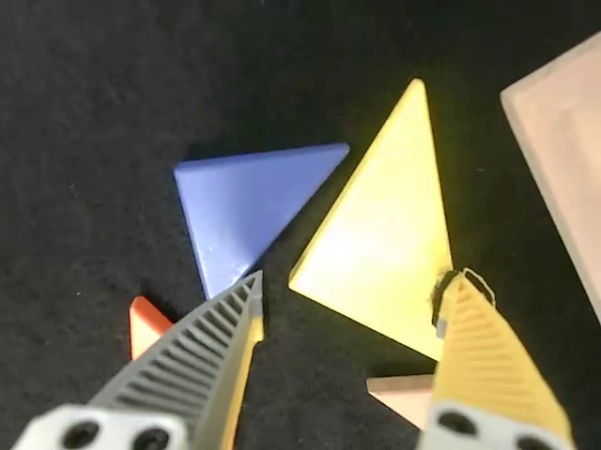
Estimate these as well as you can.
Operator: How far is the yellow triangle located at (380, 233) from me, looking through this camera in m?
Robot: 0.125 metres
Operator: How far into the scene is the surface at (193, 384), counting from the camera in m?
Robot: 0.084 metres
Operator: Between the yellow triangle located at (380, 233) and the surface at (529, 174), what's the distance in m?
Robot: 0.048 metres
